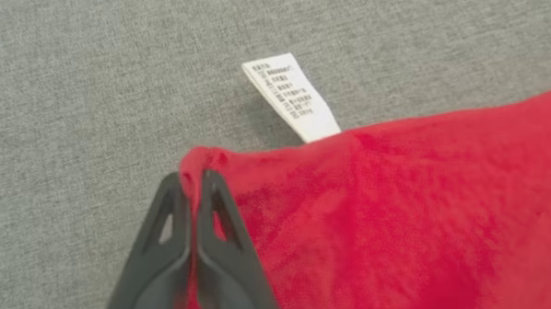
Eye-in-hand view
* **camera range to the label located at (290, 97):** 156 mm
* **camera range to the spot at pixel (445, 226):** 146 mm
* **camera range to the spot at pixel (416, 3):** 182 mm
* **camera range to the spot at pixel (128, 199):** 145 mm
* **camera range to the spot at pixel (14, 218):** 140 mm
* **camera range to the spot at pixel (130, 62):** 165 mm
